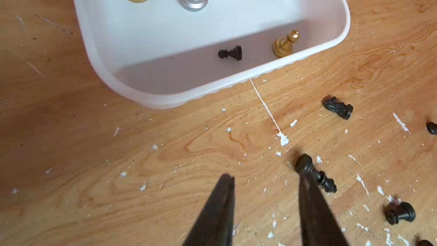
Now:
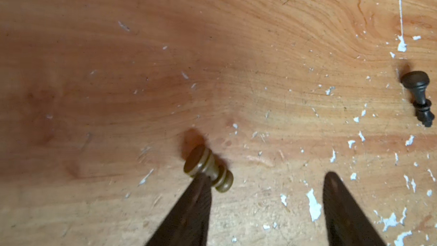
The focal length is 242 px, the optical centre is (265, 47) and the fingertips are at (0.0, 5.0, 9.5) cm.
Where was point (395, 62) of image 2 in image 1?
[284, 157]
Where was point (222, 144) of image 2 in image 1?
out of view
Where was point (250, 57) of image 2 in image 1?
out of view
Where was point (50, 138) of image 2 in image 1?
out of view
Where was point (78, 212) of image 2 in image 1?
out of view
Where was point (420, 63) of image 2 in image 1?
[306, 140]
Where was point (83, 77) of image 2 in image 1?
out of view
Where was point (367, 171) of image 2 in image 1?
out of view
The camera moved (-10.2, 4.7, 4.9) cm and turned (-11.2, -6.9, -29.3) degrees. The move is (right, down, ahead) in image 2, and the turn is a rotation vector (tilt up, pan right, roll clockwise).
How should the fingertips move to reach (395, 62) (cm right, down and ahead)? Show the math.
In image 1: (284, 157)
Lens distortion: small
Without the rotation = (284, 157) rotated by (11.2, 6.9, 29.3) degrees = (269, 109)
Disparity in x = 269 - 395 = -126 px
Pixels from centre = 269 - 265 = 4 px
Depth = (focal length * move right - pixels from centre * move ahead) / disparity = (242 * (-10.2) - 4 * 4.9) / (-126) = (-2468.4 - 19.6) / (-126) = -2488 / (-126) = 19.7 cm
Right of the camera = (x - centre x) * depth / focal length = (395 - 265) * 19.7 / 242 = 10.6 cm
Down from the camera = (y - centre y) * depth / focal length = (62 - 47) * 19.7 / 242 = 1.2 cm
From the fingertips = (right, down, depth) - fingertips = (10.6, 1.2, 19.7) - (0.0, 5.0, 9.5) = (10.6, -3.8, 10.2) cm
Would closing now pinch that exact spot? no
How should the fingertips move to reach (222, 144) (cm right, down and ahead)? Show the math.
In image 1: out of view, so can't triangulate
Depth by eye ≈ 14.3 cm
Right of the camera ≈ -2.5 cm
Down from the camera ≈ 5.4 cm
From the fingertips = (right, down, depth) - fingertips = (-2.5, 5.4, 14.3) - (0.0, 5.0, 9.5) = (-2.5, 0.4, 4.8) cm
Would closing now pinch that exact spot? no
